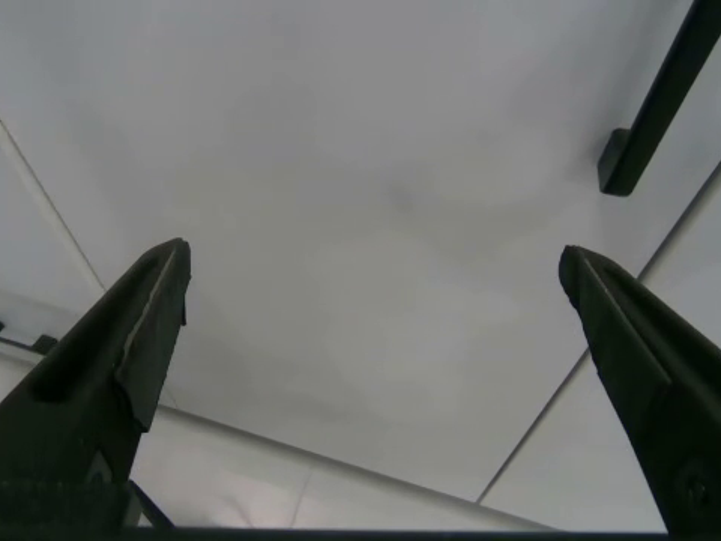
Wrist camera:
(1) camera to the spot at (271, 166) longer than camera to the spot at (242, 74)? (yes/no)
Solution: yes
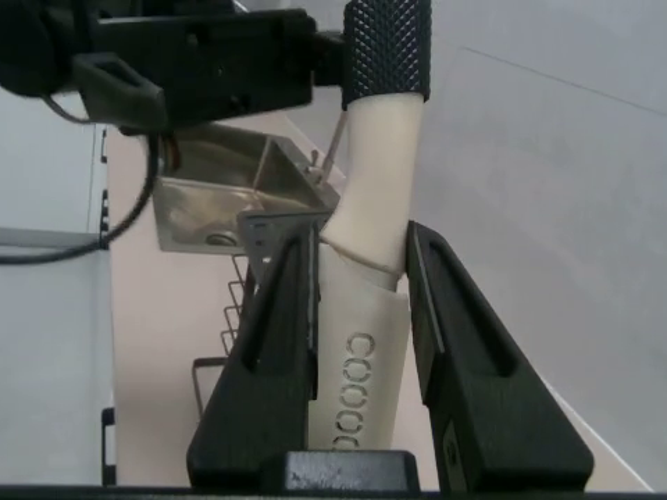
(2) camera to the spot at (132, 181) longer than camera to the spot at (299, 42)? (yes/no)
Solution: yes
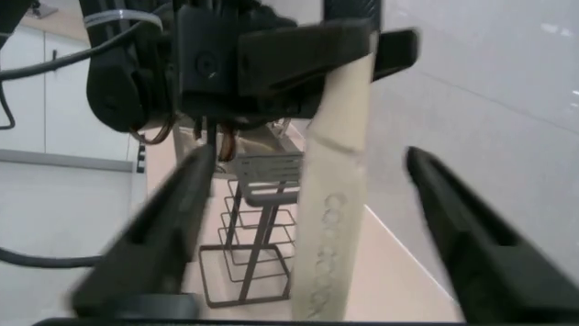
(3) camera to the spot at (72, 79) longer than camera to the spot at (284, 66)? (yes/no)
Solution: yes
